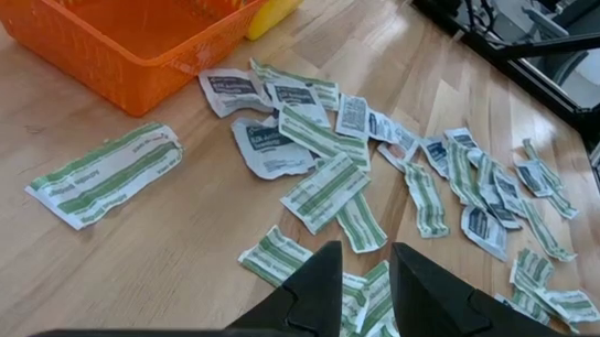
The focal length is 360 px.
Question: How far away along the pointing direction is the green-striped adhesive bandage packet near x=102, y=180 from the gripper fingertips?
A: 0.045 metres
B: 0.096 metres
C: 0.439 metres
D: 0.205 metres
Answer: B

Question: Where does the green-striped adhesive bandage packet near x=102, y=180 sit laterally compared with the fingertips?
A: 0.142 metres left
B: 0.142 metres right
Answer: A

